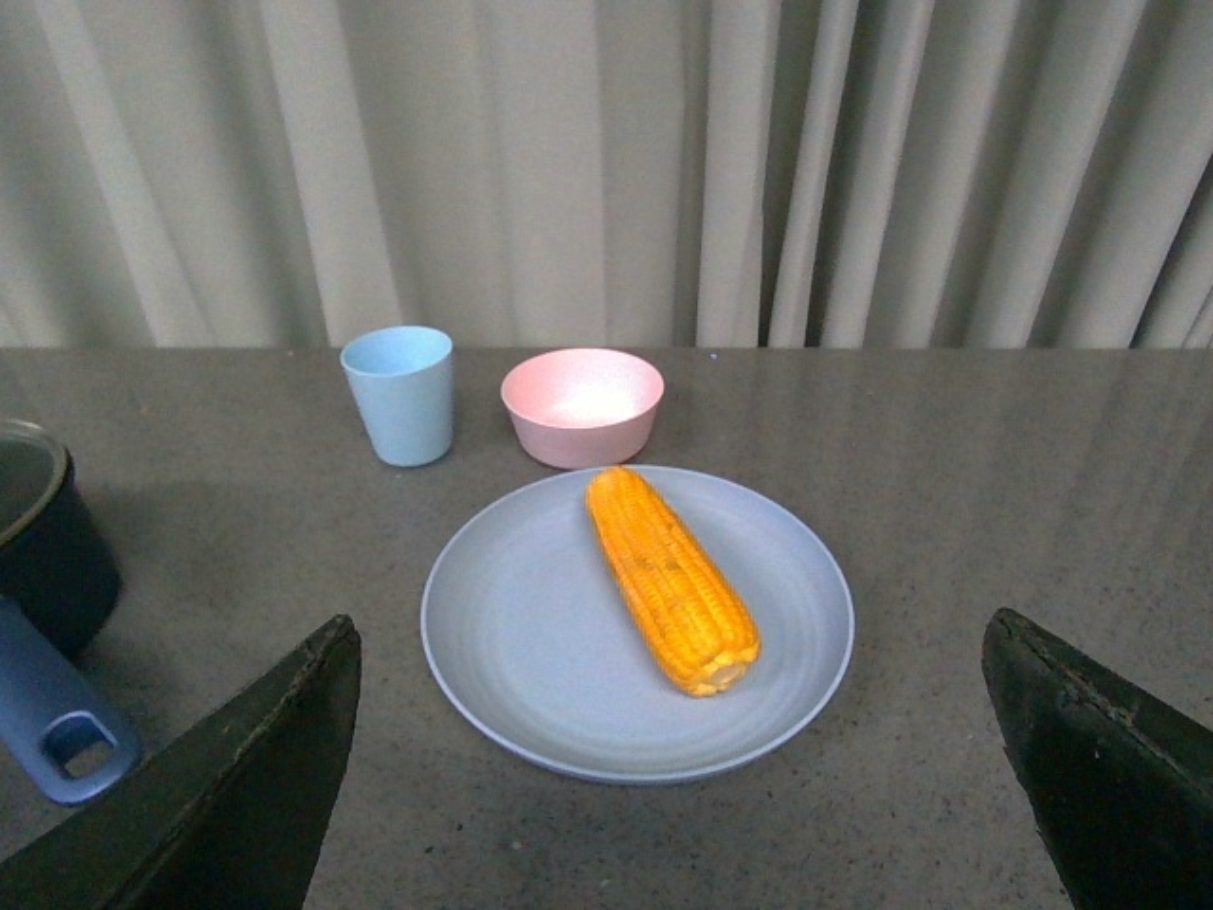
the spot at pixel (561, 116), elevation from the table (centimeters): 20.9
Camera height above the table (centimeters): 30.9
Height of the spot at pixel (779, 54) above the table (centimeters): 25.1
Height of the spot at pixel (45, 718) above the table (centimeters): 8.8
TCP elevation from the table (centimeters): 23.5
